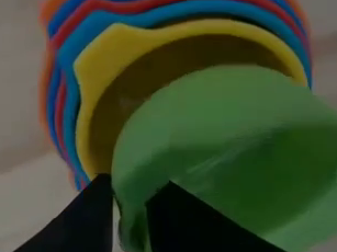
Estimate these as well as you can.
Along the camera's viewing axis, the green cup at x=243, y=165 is 0.121 m out.
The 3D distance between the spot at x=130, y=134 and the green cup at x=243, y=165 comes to 0.044 m.
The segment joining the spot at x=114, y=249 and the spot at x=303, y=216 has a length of 0.158 m.
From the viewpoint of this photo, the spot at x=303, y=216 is 0.119 m away.
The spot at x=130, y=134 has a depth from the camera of 0.095 m.
